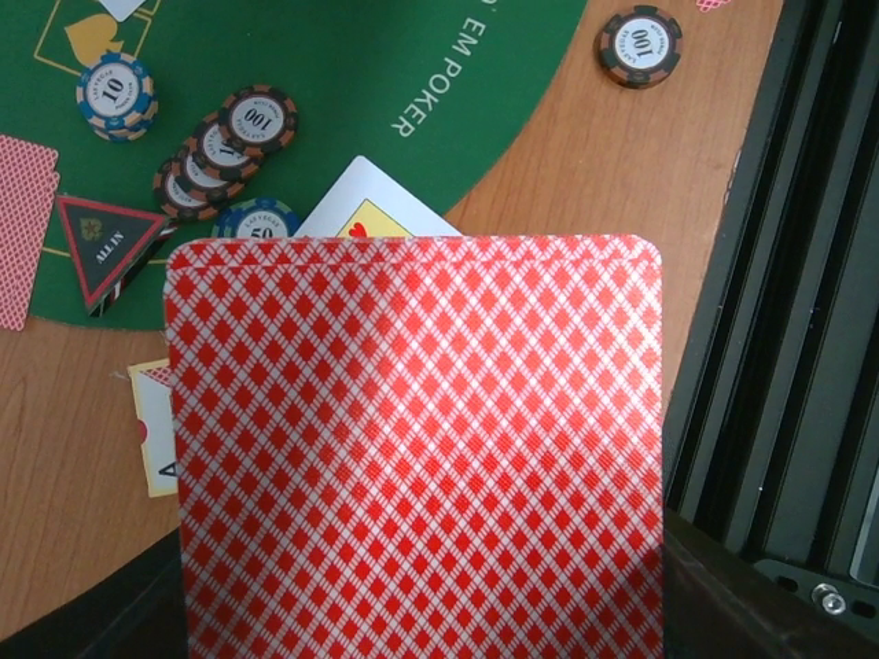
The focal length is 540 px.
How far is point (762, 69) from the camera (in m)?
0.27
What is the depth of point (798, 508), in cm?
25.6
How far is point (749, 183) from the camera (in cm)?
27.5
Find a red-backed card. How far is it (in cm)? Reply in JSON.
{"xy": [419, 445], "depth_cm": 7.0}
